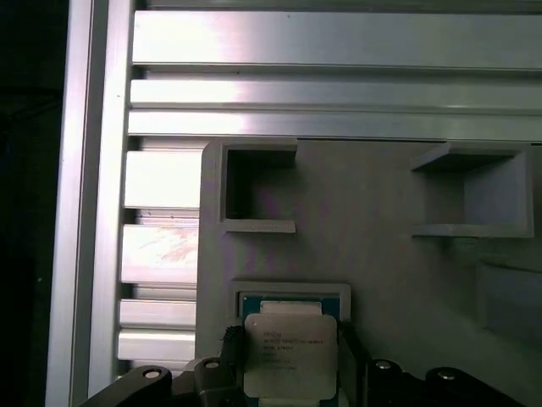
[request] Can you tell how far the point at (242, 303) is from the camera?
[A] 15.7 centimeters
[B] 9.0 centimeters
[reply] [A] 15.7 centimeters
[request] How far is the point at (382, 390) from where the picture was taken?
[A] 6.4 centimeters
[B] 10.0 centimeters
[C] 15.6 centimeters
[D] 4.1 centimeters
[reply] [B] 10.0 centimeters
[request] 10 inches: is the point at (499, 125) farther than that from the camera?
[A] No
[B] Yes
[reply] [A] No
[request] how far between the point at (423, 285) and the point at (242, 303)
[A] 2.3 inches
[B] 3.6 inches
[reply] [B] 3.6 inches
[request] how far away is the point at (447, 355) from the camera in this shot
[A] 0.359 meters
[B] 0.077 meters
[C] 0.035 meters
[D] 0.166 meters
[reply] [D] 0.166 meters
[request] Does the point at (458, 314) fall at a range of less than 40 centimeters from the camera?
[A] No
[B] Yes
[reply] [B] Yes
